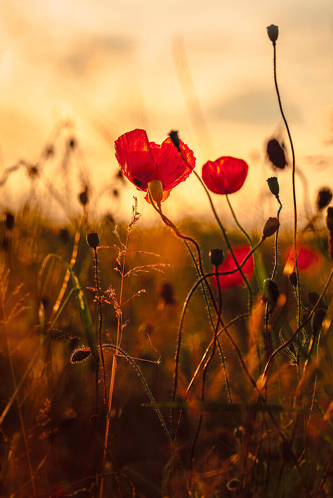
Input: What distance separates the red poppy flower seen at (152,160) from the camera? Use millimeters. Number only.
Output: 500
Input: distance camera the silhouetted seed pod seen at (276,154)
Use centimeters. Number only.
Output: 47.0
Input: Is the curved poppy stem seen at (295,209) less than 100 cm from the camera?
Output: Yes
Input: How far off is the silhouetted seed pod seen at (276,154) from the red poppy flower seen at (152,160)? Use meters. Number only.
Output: 0.095
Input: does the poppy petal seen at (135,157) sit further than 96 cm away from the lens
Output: No
